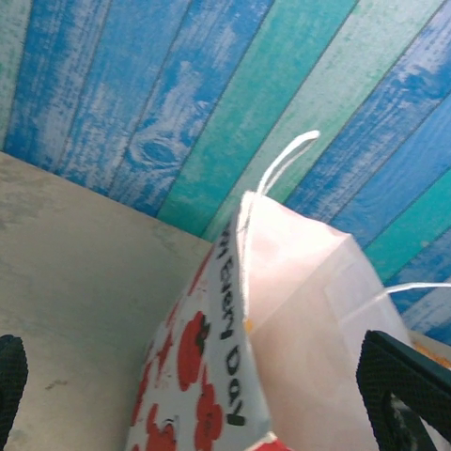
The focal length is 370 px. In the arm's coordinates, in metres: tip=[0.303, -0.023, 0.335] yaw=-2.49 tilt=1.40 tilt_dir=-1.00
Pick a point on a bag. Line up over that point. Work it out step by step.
Bag: at (314, 290)
Spot straight below the gripper: below the image
Error right in the image ≈ 0.186 m
Error up in the image ≈ 0.184 m
Image right, in the arm's axes = (cos(yaw), sin(yaw)) = (cos(-2.49), sin(-2.49)) = (-0.795, -0.606)
Image up, in the arm's axes = (-sin(yaw), cos(yaw)) = (0.606, -0.795)
Move = error right × image right + error up × image up = 0.186 × (-0.795, -0.606) + 0.184 × (0.606, -0.795) = (-0.036, -0.259) m
New position = tip + move = (0.303, -0.023) + (-0.036, -0.259) = (0.267, -0.282) m
Distance to move = √((-0.036)² + (-0.259)²) = 0.261 m
Lined up already (within 0.02 m)? 0.261 ≥ 0.02, so no
